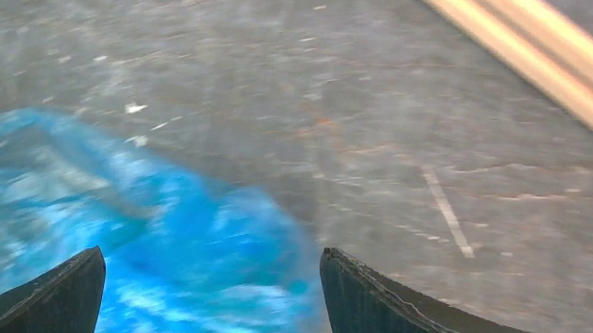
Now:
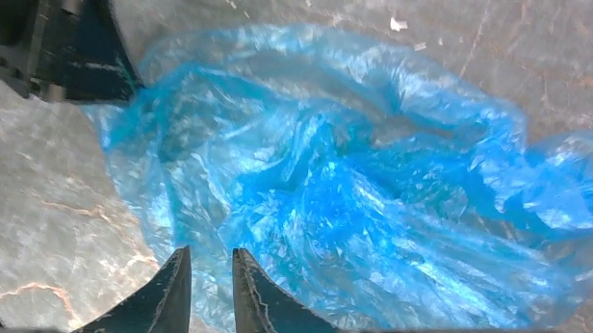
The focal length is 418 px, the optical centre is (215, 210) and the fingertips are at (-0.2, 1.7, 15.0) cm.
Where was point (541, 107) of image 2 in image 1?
[271, 162]
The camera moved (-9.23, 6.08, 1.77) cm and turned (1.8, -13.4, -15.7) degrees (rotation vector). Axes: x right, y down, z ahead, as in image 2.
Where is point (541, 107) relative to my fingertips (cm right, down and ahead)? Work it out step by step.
In image 1: (271, 162)
Lens distortion: small
With the camera's turn undone = (271, 162) rotated by (-1.8, 13.4, 15.7) degrees = (384, 204)
Shift in x = 384 − 541 = -157 px
Pixels from centre = 384 − 215 = 169 px
Depth = (focal length × move right − pixels from centre × move ahead) / shift = (418 × (-9.23) − 169 × 1.77) / (-157) = (-3858.14 − 299.13) / (-157) = -4157.27 / (-157) = 26.5 cm
Right of the camera ≈ 21.0 cm
Down from the camera ≈ -6.6 cm
Offset = (right, down, depth) − fingertips = (21.0, -6.6, 26.5) − (-0.2, 1.7, 15.0) = (21.2, -8.3, 11.5) cm
Between the fingers? no
